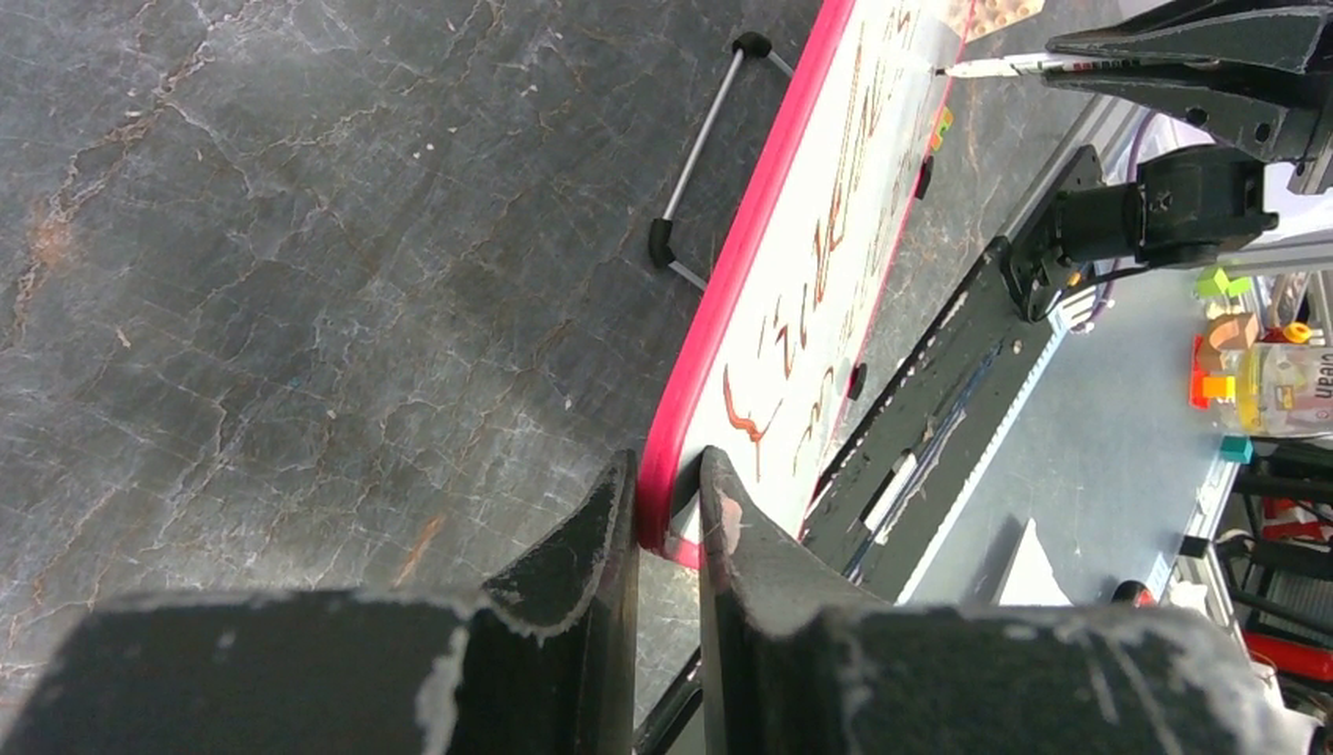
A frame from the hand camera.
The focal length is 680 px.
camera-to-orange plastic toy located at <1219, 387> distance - 81.6 cm
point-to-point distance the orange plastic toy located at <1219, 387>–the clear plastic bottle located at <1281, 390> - 7.4 cm
